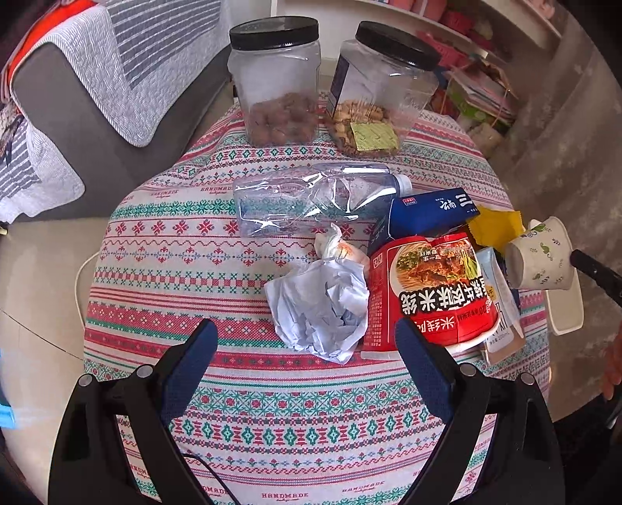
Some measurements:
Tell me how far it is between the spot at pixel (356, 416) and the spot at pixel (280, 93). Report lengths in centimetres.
roughly 32.0 cm

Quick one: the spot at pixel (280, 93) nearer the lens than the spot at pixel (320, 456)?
no

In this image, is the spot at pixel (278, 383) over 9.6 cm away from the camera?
yes

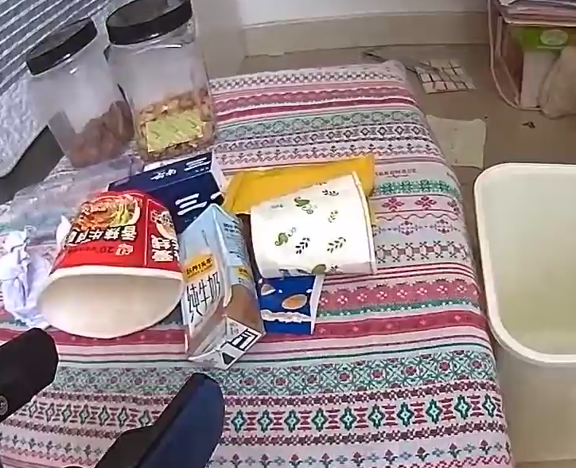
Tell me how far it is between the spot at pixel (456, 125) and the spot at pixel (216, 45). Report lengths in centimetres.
roughly 62.0 cm

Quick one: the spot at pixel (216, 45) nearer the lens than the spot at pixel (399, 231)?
no

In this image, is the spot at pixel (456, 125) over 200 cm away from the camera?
no

